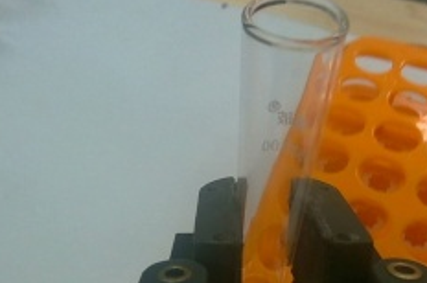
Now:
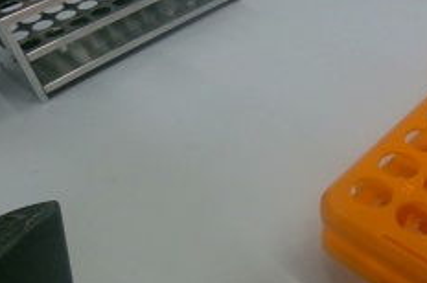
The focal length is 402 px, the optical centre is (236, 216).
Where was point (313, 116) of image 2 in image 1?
[96, 239]
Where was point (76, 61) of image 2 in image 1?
out of view
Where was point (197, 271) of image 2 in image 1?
out of view
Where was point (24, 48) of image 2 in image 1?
out of view
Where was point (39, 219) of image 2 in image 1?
on the gripper
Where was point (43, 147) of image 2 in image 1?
out of view
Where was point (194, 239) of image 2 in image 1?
out of view
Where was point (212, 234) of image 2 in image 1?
out of view
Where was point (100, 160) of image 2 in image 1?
out of view
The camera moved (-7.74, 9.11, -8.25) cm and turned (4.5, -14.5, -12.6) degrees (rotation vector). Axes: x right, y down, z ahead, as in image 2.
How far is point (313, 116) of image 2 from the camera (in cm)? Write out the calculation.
In image 1: (96, 239)
Lens distortion: small
Corrected for the turn = (96, 239) rotated by (-4.5, 14.5, 12.6) degrees = (197, 250)
Disparity in y = 250 − 116 = 134 px
Pixels from centre = 250 − 216 = 34 px
Depth = (focal length × move down − pixels from centre × move ahead) / disparity = (402 × 9.11 − 34 × (-8.25)) / 134 = (3662.22 − (-280.5)) / 134 = 3942.72 / 134 = 29.4 cm
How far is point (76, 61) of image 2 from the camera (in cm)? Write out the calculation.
In image 1: out of view, so can't triangulate
Estimated depth ≈ 35.4 cm
